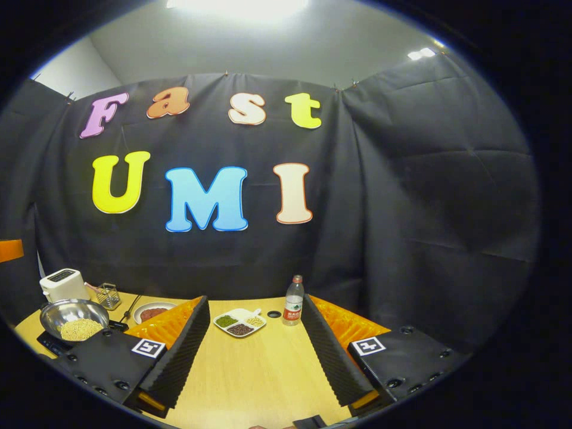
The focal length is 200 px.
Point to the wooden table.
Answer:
[248, 381]

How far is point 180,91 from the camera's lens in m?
0.682

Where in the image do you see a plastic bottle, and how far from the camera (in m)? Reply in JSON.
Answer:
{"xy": [294, 301], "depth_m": 0.575}

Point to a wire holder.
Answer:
(109,294)

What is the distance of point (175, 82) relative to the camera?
2.184 ft

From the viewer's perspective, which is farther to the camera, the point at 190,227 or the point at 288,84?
the point at 288,84

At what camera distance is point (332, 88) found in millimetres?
963

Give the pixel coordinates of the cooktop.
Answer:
(47, 344)

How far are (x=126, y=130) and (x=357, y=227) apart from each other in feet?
4.112

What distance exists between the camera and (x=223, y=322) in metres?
0.547

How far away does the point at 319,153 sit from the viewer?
915 mm

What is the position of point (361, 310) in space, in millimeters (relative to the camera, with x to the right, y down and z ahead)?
(372, 492, 736)

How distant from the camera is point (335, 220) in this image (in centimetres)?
89.6

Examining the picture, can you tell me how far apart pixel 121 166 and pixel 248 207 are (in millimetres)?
649

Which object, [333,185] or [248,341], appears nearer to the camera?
[248,341]

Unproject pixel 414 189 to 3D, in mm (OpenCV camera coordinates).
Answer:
(504, -111, 614)

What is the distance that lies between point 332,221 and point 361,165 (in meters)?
0.352

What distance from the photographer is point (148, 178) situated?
661mm

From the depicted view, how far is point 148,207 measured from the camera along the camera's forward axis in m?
0.665

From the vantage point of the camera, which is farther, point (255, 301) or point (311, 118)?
point (311, 118)

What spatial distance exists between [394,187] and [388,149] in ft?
0.637
